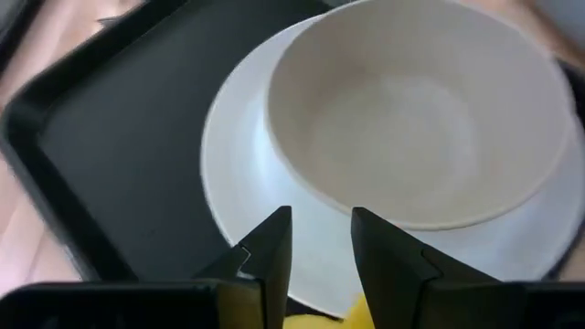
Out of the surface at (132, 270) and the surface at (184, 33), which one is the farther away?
surface at (184, 33)
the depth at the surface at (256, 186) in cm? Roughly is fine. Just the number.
25
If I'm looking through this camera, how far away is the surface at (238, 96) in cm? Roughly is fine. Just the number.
28
